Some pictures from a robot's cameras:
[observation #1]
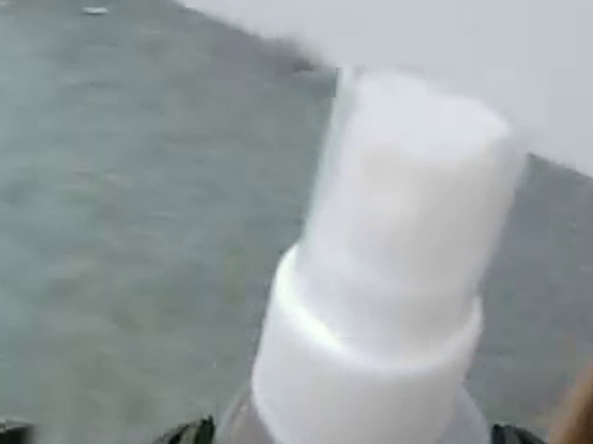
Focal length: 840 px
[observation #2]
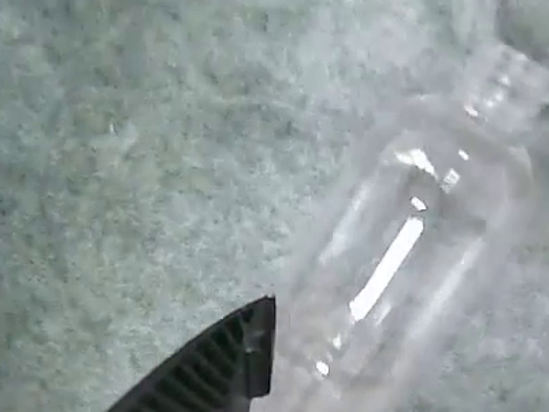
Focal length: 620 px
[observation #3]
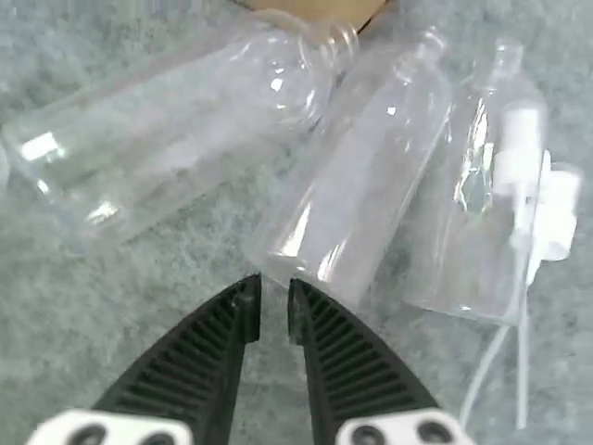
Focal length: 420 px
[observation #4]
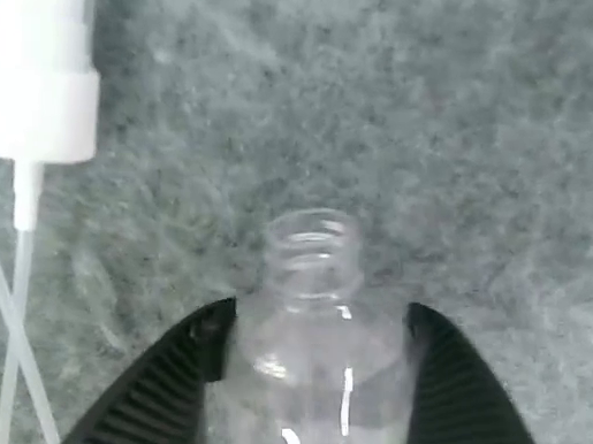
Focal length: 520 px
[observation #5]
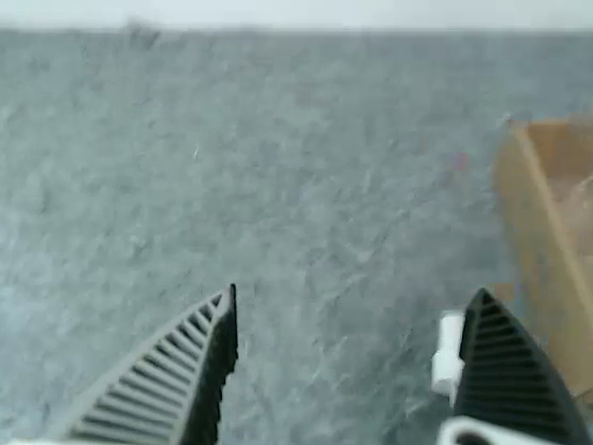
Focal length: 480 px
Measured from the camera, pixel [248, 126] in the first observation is 22.1 in away.
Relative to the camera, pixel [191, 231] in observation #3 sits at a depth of 5.9 in.
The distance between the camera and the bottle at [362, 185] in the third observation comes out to 6.8 in.
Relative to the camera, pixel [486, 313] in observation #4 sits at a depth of 5.1 in.
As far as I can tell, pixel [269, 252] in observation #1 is 18.7 in from the camera.
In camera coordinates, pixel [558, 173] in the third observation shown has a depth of 7.9 in.
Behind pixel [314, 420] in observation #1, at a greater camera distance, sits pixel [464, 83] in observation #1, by 18.4 in.
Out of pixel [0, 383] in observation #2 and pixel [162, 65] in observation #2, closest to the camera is pixel [162, 65] in observation #2.
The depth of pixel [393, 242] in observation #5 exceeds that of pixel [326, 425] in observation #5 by 1.6 in.
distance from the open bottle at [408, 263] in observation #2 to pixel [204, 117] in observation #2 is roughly 2.6 in
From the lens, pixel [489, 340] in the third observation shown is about 7.4 in away.
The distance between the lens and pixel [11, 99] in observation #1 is 22.5 in.
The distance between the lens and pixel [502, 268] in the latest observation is 10.3 in.
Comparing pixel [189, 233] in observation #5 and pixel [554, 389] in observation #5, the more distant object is pixel [189, 233] in observation #5.
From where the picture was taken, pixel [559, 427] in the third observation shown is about 7.7 in away.
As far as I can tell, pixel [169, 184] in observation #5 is 11.6 in from the camera.
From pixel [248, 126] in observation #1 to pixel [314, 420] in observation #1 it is 18.2 in.
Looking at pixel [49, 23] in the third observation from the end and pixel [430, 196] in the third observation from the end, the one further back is pixel [430, 196] in the third observation from the end.
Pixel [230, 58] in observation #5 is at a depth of 13.6 in.
